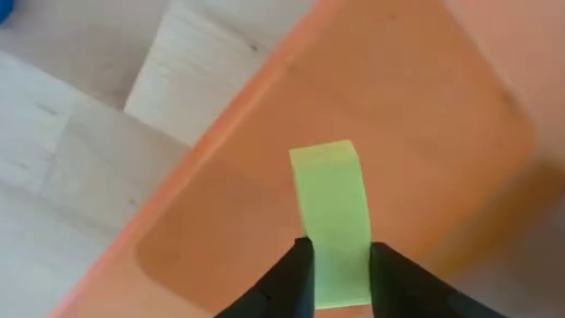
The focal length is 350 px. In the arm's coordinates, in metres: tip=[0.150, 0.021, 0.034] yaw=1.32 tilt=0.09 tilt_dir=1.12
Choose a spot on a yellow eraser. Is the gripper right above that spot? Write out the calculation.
Yellow eraser: pixel (329, 195)
Going straight down, the gripper lands at: (348, 252)
Error right in the image ≈ -0.006 m
Error up in the image ≈ 0.020 m
Image right, in the arm's axes = (cos(yaw), sin(yaw)) = (cos(1.32), sin(1.32)) = (0.248, 0.969)
Image up, in the arm's axes = (-sin(yaw), cos(yaw)) = (-0.969, 0.248)
Move = error right * image right + error up * image up = -0.006 * (0.248, 0.969) + 0.020 * (-0.969, 0.248) = (-0.021, -0.001) m
Goal = tip + move = (0.150, 0.021) + (-0.021, -0.001) = (0.129, 0.020) m
Length of the move = sqrt((-0.021)^2 + (-0.001)^2) = 0.021 m
Lined up (within 0.02 m)? 0.021 >= 0.02, so no
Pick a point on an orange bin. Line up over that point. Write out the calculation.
Orange bin: pixel (425, 140)
Going straight down, the gripper lands at: (348, 252)
Error right in the image ≈ 0.044 m
Error up in the image ≈ 0.021 m
Image right, in the arm's axes = (cos(yaw), sin(yaw)) = (cos(1.32), sin(1.32)) = (0.248, 0.969)
Image up, in the arm's axes = (-sin(yaw), cos(yaw)) = (-0.969, 0.248)
Move = error right * image right + error up * image up = 0.044 * (0.248, 0.969) + 0.021 * (-0.969, 0.248) = (-0.009, 0.048) m
Goal = tip + move = (0.150, 0.021) + (-0.009, 0.048) = (0.141, 0.069) m
Length of the move = sqrt((-0.009)^2 + 0.048^2) = 0.049 m
Lined up to begin with (within 0.02 m)? 0.049 >= 0.02, so no
